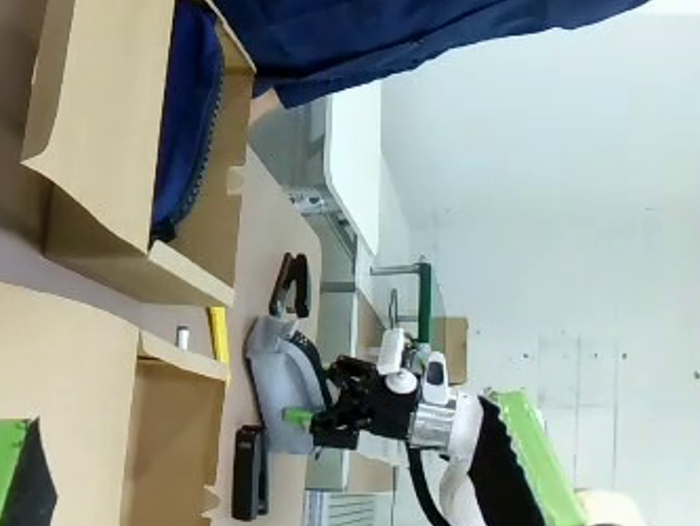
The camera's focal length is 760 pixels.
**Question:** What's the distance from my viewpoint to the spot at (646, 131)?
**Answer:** ~10.4 ft.

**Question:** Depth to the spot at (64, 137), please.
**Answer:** ~1.2 ft.

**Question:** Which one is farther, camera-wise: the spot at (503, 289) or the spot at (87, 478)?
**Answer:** The spot at (503, 289).

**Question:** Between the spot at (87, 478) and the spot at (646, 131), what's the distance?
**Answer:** ~10.5 ft.

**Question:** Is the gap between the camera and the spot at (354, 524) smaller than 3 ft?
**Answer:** No.

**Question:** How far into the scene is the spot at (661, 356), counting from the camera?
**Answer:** ~11.4 ft.

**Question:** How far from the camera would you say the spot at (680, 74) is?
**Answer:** ~9.4 ft.

